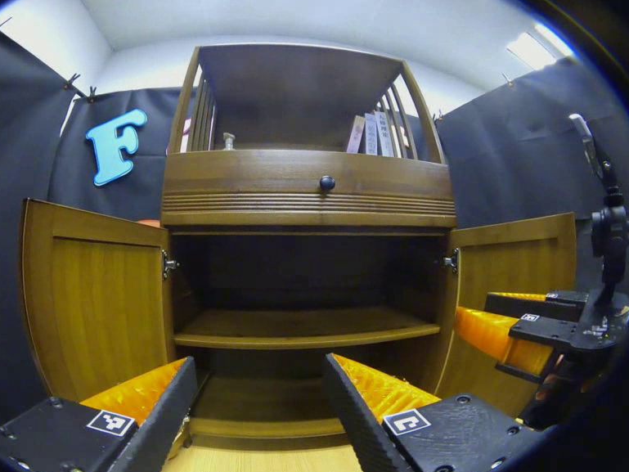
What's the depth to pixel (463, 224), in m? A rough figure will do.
1.08 meters
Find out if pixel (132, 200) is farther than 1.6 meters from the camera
no
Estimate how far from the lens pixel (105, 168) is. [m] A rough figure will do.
0.63 meters
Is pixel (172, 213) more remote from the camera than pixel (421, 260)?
no
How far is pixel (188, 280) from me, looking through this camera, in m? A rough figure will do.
0.51 meters
